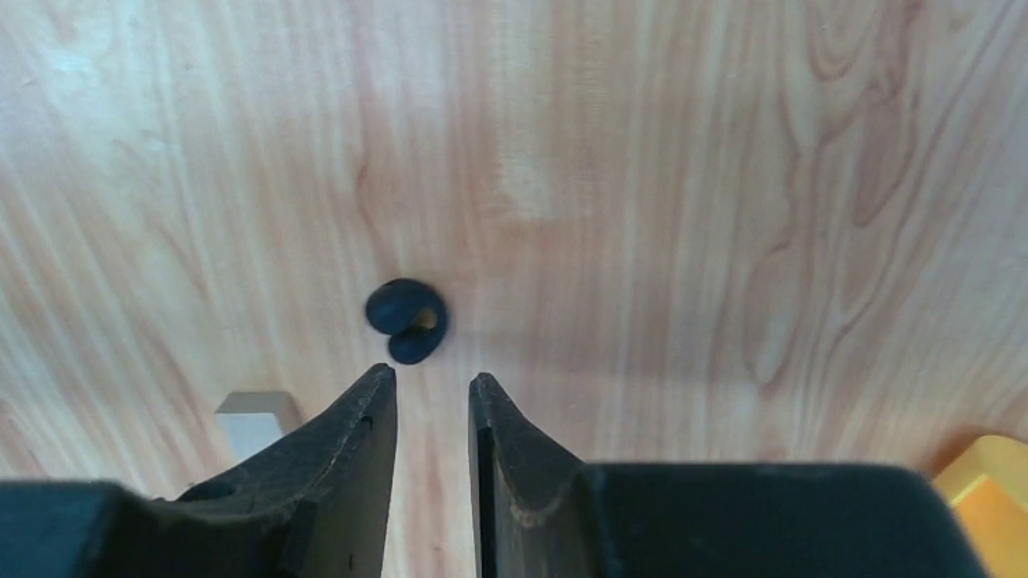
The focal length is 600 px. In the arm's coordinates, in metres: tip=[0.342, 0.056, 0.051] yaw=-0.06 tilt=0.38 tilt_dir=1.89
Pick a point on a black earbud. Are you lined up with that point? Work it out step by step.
Black earbud: pixel (404, 306)
Spot straight below the gripper: (452, 310)
Gap right in the picture ≈ -0.013 m
Gap up in the picture ≈ 0.004 m
Picture right, in the arm's axes = (cos(yaw), sin(yaw)) = (cos(-0.06), sin(-0.06)) = (0.998, -0.060)
Picture up, in the arm's axes = (-sin(yaw), cos(yaw)) = (0.060, 0.998)
Move = gap right · picture right + gap up · picture up = -0.013 · (0.998, -0.060) + 0.004 · (0.060, 0.998) = (-0.013, 0.005) m
Goal = tip + move = (0.342, 0.056) + (-0.013, 0.005) = (0.329, 0.061) m
Length of the move = √((-0.013)² + 0.005²) = 0.014 m
Lined up (within 0.02 m)? 0.014 < 0.02, so yes
